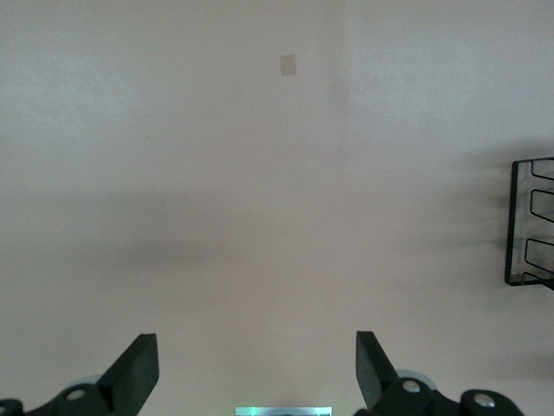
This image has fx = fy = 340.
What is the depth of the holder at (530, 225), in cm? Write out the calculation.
True size ~ 22.6 cm
Edge pixels: (529, 159), (529, 284)
Size in the image = 284 - 159 = 125 px
Distance = focal length * true size / size in the image = 340 * 22.6 / 125 = 61.5 cm
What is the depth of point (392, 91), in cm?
53.6
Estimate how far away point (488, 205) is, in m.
0.58
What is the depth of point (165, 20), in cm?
51.0
